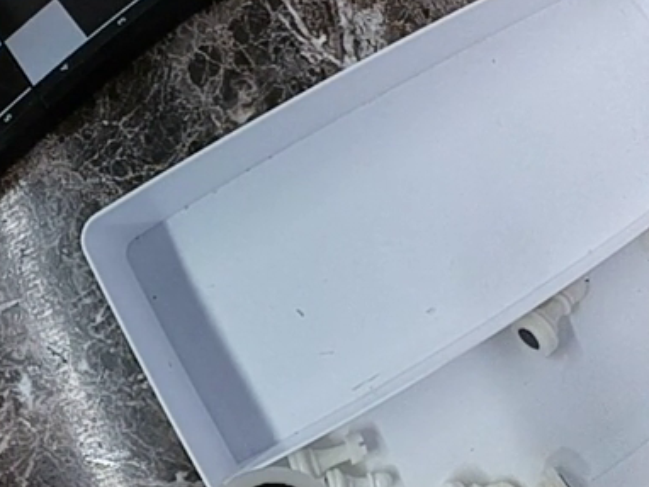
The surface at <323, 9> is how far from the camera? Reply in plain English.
From the viewpoint of this photo, the surface at <323, 9> is 24.0 cm away.
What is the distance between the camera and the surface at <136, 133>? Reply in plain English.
The distance from the camera to the surface at <136, 133> comes out to 23.4 cm.
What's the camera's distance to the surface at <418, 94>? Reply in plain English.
From the lens, the surface at <418, 94> is about 22.9 cm away.
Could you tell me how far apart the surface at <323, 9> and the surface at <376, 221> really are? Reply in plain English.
The surface at <376, 221> lies at a distance from the surface at <323, 9> of about 9.7 cm.
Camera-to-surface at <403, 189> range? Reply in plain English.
From where the picture was taken, the surface at <403, 189> is about 22.3 cm away.
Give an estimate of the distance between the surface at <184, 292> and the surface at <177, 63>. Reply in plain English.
The Euclidean distance from the surface at <184, 292> to the surface at <177, 63> measures 10.0 cm.
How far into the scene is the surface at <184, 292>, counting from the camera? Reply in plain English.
The surface at <184, 292> appears at a camera distance of 22.0 cm.
